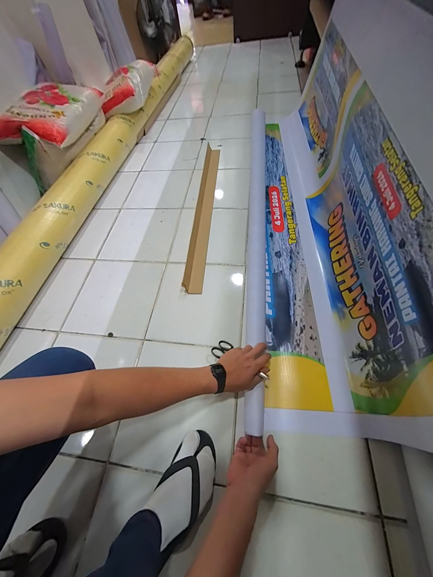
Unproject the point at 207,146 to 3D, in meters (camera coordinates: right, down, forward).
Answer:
(-0.049, -0.806, 1.159)

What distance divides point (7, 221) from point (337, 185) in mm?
1285

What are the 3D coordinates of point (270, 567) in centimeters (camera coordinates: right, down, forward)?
(10.5, 53.8, 39.4)

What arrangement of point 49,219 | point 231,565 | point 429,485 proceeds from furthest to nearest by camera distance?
point 49,219 → point 429,485 → point 231,565

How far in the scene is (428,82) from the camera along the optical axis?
505 millimetres

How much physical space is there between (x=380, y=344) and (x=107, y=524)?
726 mm

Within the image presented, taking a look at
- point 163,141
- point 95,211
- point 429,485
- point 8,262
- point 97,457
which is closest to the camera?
point 429,485

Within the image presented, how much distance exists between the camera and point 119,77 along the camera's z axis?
111.7 centimetres

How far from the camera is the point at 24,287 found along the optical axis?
68.3 cm

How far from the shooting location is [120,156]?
3.823ft

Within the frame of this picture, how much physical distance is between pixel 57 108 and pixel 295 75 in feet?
5.911

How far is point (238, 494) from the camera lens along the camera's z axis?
353mm

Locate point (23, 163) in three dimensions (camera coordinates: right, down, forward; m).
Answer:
(-0.885, -0.572, 0.937)

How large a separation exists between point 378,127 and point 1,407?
2.698 ft

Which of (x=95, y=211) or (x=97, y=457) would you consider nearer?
(x=97, y=457)

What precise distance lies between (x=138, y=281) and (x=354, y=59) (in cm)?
97.7

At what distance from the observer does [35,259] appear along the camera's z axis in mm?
734

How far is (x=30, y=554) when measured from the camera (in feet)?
1.334

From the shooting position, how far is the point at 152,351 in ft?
2.044

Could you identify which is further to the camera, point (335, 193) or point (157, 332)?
point (335, 193)

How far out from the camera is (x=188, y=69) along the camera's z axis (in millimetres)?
1966

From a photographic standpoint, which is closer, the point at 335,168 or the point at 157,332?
the point at 157,332

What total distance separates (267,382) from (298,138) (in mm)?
1213
